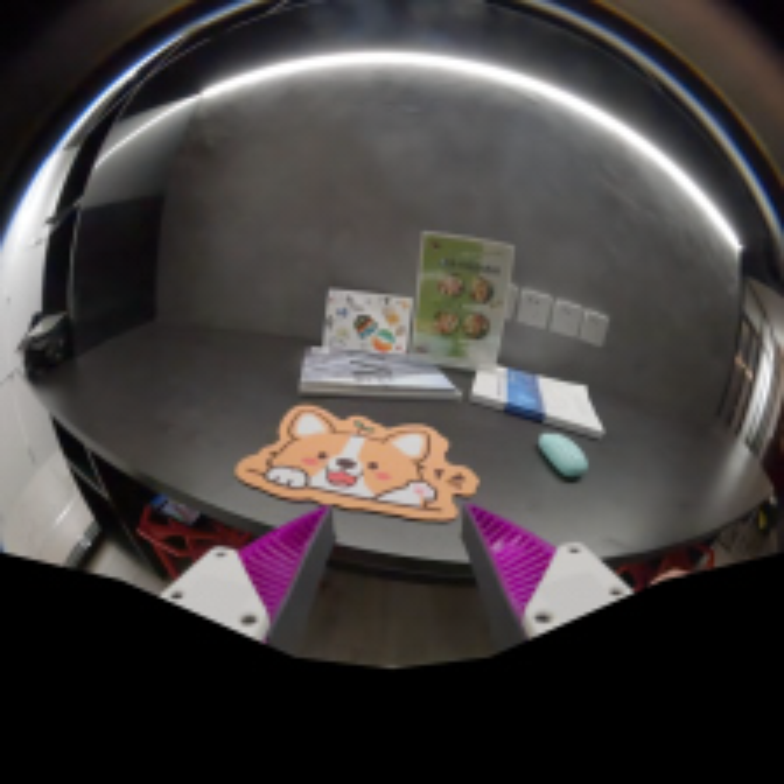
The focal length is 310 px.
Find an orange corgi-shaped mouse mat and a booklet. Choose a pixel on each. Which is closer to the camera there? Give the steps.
Orange corgi-shaped mouse mat: at (358, 460), depth ≈ 36.9 cm
Booklet: at (379, 369), depth ≈ 64.3 cm
Compare the depths: 36.9 < 64.3
Closer: orange corgi-shaped mouse mat
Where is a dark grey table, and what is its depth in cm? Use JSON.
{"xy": [211, 393], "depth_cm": 46.2}
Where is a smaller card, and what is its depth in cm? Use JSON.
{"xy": [365, 323], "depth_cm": 74.3}
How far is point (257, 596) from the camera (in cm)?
7.0
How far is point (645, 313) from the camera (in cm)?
66.7
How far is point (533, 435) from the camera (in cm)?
49.8
